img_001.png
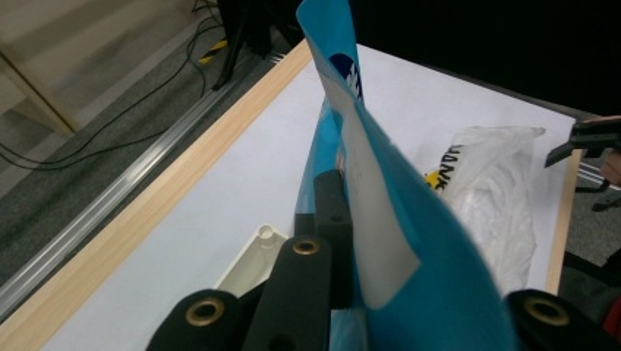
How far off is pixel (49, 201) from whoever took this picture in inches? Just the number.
48

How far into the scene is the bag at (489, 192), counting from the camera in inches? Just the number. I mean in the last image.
18

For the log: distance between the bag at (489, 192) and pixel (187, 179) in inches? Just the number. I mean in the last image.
18

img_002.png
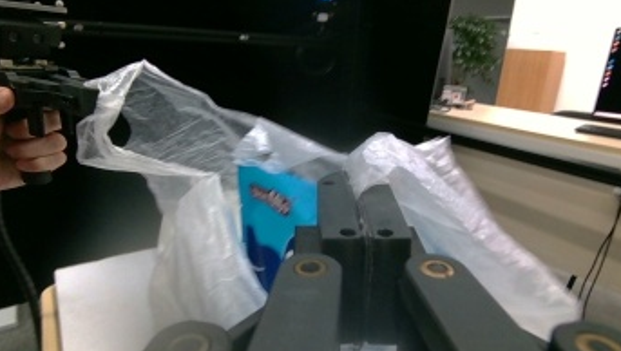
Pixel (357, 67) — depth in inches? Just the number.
68

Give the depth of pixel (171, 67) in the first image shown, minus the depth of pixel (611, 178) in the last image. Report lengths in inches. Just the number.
26

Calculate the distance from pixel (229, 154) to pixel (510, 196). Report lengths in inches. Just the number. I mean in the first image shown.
17

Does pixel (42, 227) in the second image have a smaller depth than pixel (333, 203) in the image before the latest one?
no

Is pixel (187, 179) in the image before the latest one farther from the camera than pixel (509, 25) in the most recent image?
no

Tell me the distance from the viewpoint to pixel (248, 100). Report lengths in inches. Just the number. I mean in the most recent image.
64

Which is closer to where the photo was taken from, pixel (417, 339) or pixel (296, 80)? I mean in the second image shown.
pixel (417, 339)

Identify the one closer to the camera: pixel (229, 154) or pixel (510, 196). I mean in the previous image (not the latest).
pixel (510, 196)

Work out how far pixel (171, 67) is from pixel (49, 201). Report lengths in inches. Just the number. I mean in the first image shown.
34

